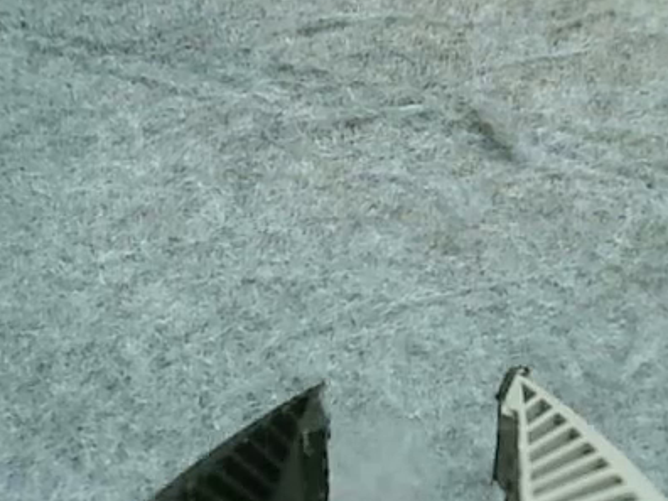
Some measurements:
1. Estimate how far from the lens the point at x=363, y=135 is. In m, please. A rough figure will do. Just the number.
0.19
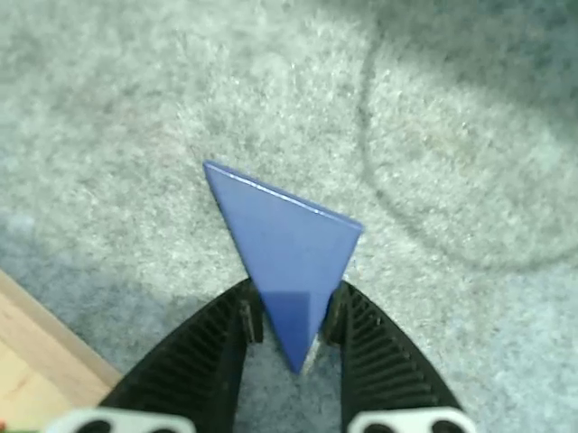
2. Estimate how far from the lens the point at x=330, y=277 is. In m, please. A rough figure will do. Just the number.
0.11
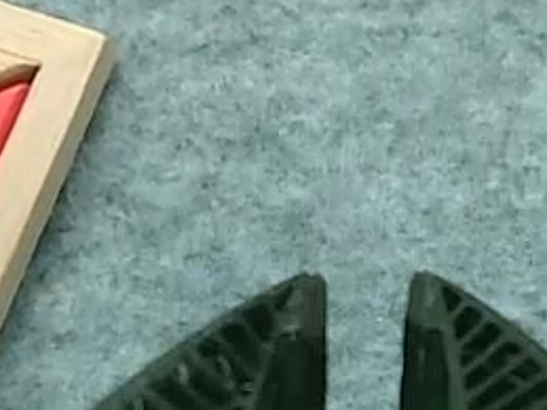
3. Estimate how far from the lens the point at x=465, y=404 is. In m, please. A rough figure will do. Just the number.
0.10
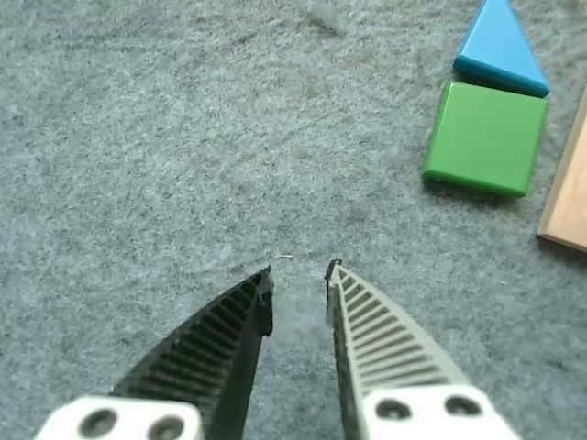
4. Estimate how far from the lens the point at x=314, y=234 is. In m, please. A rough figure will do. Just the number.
0.16
